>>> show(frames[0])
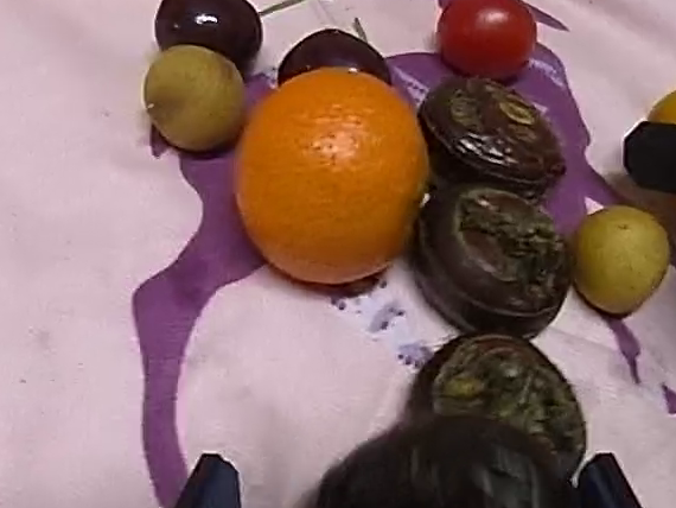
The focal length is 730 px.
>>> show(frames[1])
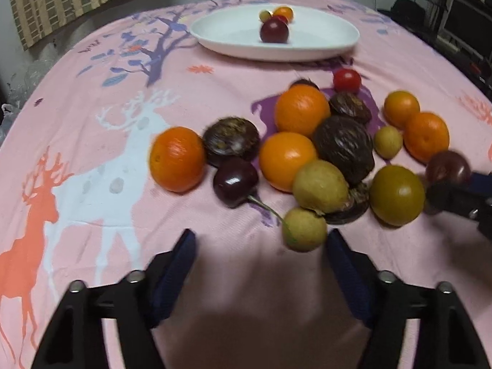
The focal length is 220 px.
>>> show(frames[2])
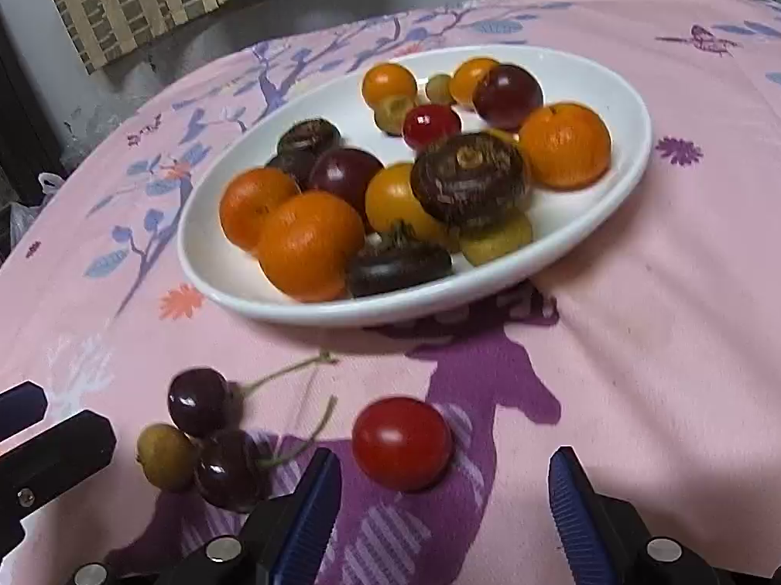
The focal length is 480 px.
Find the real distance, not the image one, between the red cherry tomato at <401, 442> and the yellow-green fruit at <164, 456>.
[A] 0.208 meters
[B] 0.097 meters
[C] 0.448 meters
[B]
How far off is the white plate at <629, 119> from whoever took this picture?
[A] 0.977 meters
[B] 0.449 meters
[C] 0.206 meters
[C]
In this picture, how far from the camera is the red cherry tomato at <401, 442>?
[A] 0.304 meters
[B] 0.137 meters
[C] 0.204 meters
[B]
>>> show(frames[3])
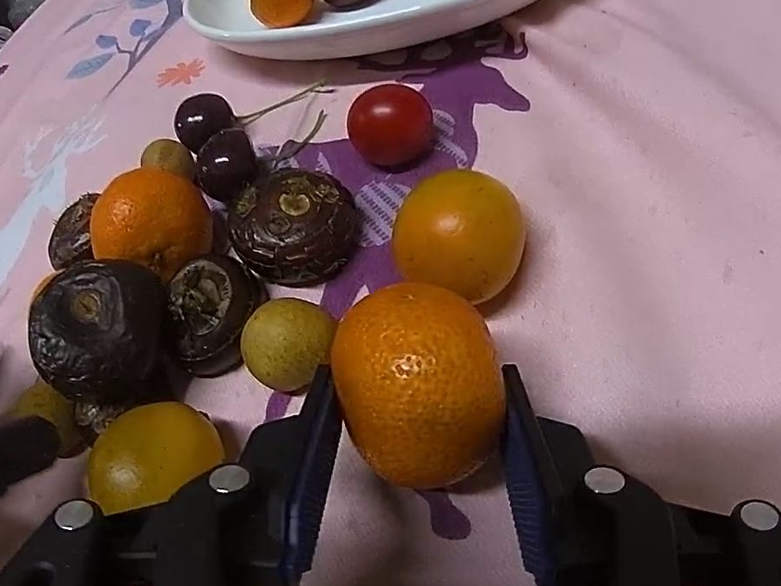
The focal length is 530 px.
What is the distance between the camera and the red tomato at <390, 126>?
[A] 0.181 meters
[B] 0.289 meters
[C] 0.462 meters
[A]
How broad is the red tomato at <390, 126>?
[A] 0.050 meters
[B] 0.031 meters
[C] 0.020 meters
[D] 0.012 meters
[B]
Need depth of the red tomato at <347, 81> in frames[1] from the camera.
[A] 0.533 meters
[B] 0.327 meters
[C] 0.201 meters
[C]
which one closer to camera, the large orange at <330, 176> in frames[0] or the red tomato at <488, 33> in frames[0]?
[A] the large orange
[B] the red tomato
[A]
